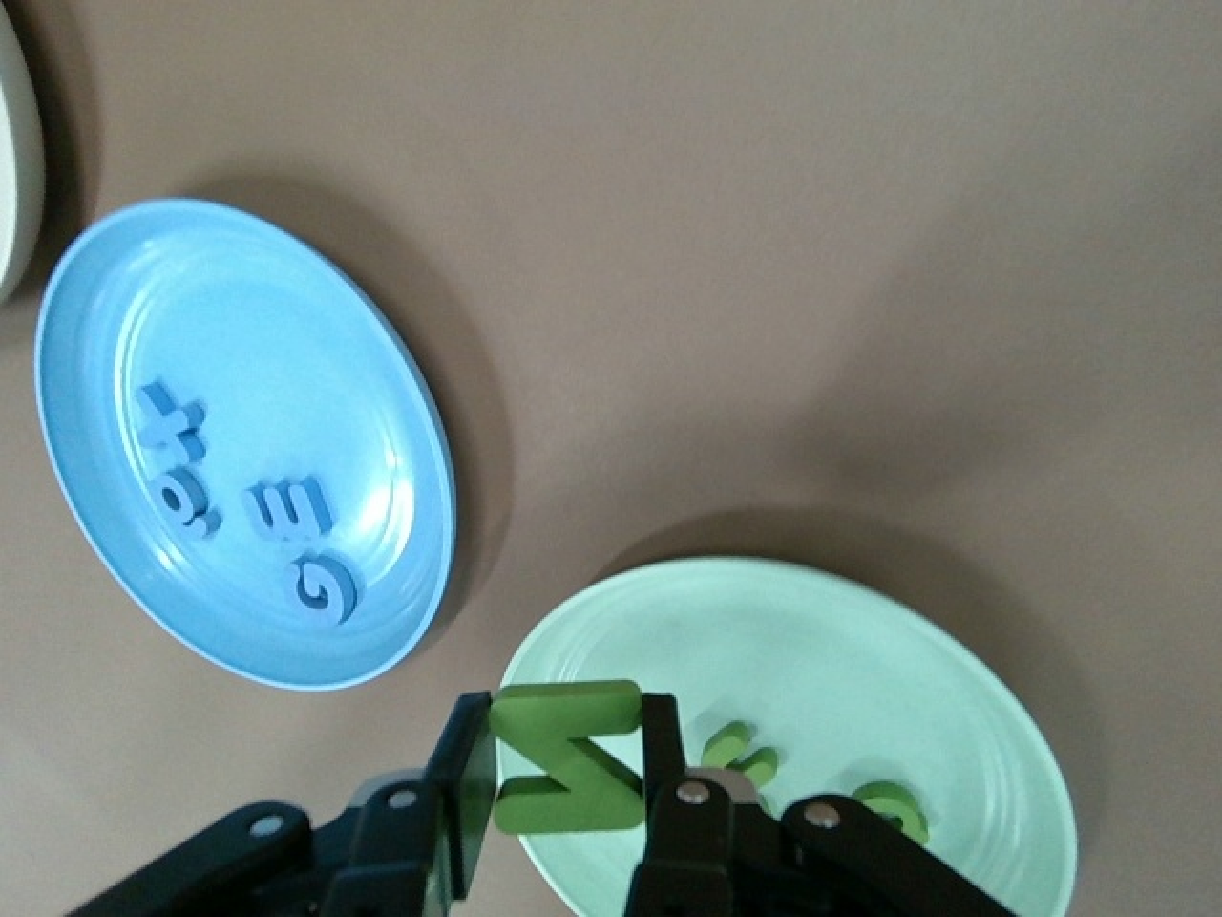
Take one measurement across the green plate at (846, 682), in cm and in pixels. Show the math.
Actual size ≈ 16.0 cm
Edges: (589, 588), (1074, 822)
Apparent size = √((1074 − 589)² + (822 − 588)²) = 538 px
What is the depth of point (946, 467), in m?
0.22
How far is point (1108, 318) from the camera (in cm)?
19.6
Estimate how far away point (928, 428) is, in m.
0.22
